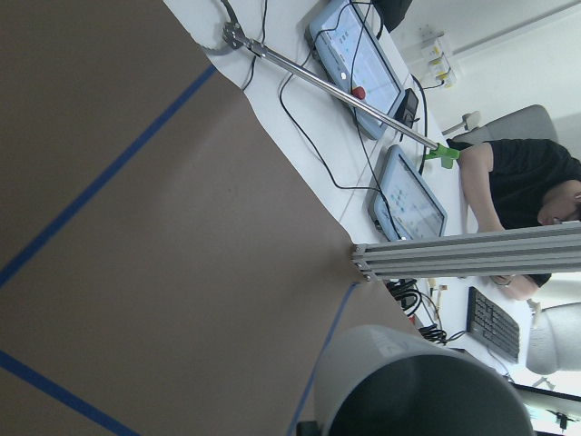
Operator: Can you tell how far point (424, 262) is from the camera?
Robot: Point (424, 262) sits about 62.5 cm away.
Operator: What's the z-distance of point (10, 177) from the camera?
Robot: Depth: 36.6 cm.
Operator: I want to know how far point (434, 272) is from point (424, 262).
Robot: Approximately 2.7 cm.
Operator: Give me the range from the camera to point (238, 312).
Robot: It's 52.5 cm away.
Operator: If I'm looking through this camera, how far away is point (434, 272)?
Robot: Roughly 63.7 cm from the viewpoint.
